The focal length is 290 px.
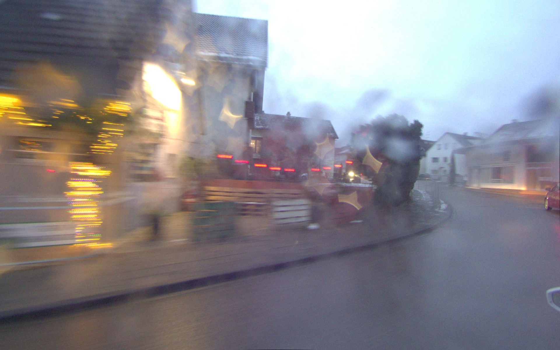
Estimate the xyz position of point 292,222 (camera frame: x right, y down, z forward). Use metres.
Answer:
(0.28, 1.21, 8.03)

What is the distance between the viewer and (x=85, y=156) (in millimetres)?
5274

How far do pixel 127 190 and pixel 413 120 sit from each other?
10.7 m

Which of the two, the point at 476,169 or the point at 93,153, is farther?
the point at 476,169

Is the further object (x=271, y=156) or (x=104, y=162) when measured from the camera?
(x=271, y=156)

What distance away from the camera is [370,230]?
26.7 ft

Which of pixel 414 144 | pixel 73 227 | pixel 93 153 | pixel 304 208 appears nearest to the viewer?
pixel 73 227

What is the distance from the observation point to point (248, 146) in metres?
18.0

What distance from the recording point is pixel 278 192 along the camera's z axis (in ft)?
34.4

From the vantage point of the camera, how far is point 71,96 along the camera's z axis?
15.9 feet

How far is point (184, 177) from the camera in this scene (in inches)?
417

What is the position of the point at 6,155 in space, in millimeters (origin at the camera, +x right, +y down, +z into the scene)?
(-5784, -441, 6017)

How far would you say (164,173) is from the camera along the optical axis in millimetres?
8540

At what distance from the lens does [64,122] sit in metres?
4.74

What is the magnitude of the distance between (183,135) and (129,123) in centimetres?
453

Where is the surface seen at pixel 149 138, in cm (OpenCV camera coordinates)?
(-267, -74, 579)

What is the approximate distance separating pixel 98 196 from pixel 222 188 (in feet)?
18.0

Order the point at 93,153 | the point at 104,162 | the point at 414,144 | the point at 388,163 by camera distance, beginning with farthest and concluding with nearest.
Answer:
the point at 388,163, the point at 414,144, the point at 104,162, the point at 93,153

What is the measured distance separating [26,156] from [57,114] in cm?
210

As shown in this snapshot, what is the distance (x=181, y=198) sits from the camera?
1049cm

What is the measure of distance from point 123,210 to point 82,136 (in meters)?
1.82

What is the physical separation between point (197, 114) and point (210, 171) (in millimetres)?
2961

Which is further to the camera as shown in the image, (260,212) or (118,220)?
(260,212)
